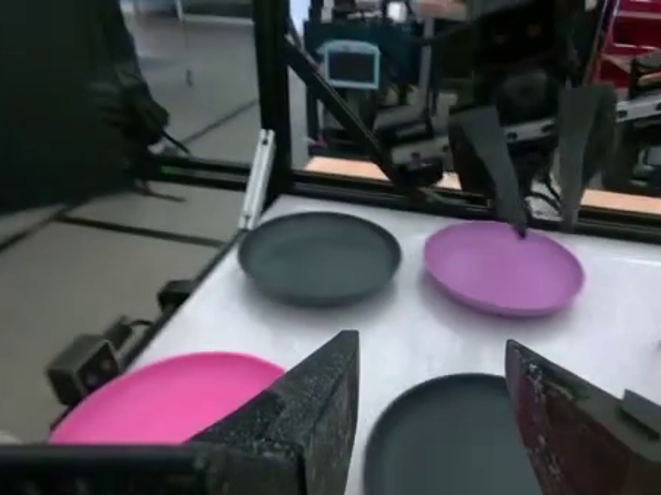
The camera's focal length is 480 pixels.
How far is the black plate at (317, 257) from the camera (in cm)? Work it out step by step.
Physical size ≈ 19.0 cm
Opposite edges: (239, 259), (400, 259)
Size in pixels = 400 − 239 = 161 px
Depth = focal length × physical size / size in pixels = 480 × 19.0 / 161 = 56.6 cm
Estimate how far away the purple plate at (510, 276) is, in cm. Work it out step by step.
Physical size ≈ 18.6 cm
Opposite edges: (425, 250), (579, 288)
Size in pixels = √((579 − 425)² + (288 − 250)²) = 159 px
Depth = focal length × physical size / size in pixels = 480 × 18.6 / 159 = 56.2 cm
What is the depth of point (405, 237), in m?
0.66
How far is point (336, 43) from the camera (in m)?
2.40
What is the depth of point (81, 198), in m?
2.42
